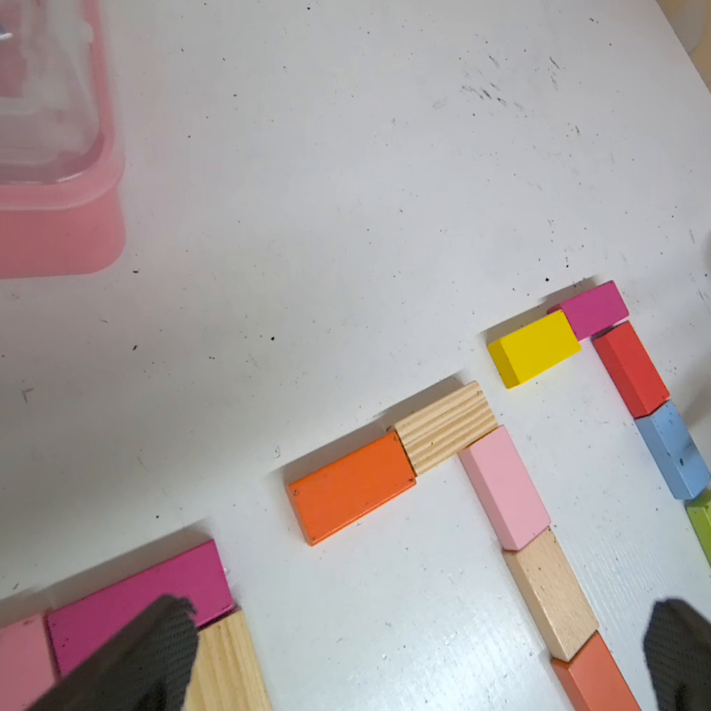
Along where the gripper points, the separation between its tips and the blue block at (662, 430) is 21.2 cm.
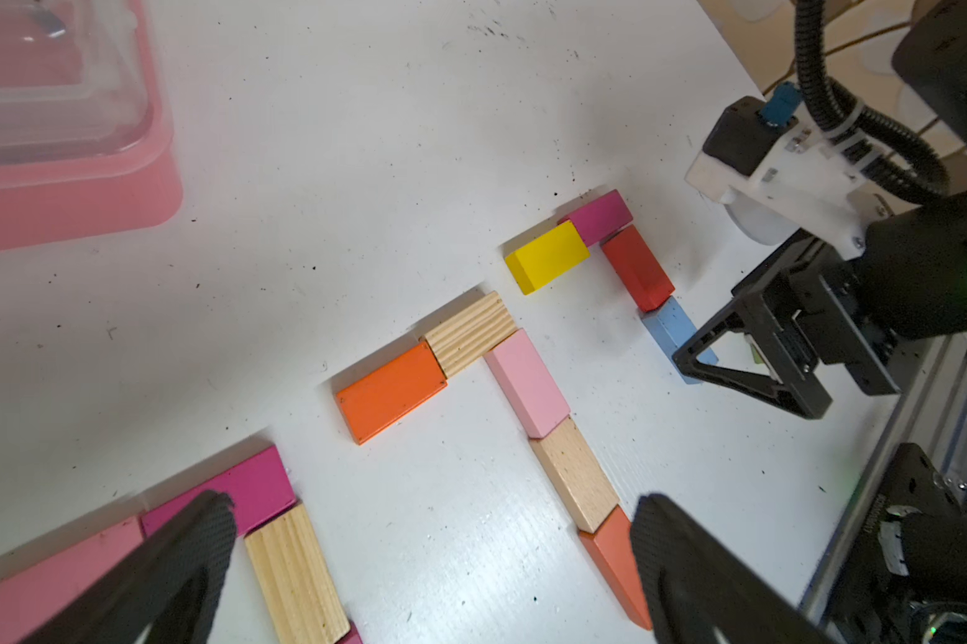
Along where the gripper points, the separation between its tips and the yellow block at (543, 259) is 20.8 cm.
